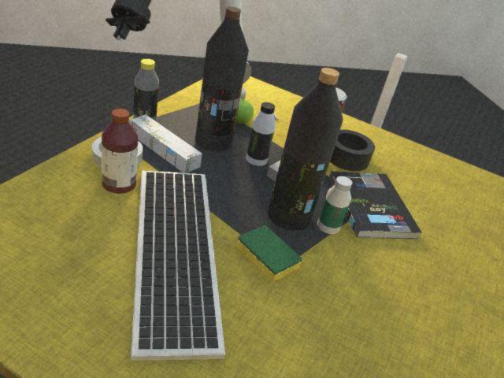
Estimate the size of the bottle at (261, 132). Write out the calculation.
Real span ≈ 14.5 cm
Endpoints: (254, 165), (269, 102)
Span in the image = sqrt((269 - 254)^2 + (165 - 102)^2) = 65 px
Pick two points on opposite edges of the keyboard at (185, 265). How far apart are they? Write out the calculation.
Real span ≈ 12.8 cm
Endpoints: (136, 265), (215, 265)
Span in the image = 215 - 136 = 79 px
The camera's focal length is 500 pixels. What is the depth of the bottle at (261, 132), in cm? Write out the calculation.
Depth = focal length * real span / span in the image = 500 * 14.5 / 65 = 111.5 cm
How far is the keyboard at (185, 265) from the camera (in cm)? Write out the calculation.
Depth = focal length * real span / span in the image = 500 * 12.8 / 79 = 81.0 cm
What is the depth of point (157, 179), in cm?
99.9
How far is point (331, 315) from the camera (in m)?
0.819
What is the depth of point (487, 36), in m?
3.879
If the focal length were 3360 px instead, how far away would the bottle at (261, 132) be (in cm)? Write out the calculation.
Depth = focal length * real span / span in the image = 3360 * 14.5 / 65 = 749.5 cm
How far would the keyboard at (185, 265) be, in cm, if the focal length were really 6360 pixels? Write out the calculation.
Depth = focal length * real span / span in the image = 6360 * 12.8 / 79 = 1030.5 cm
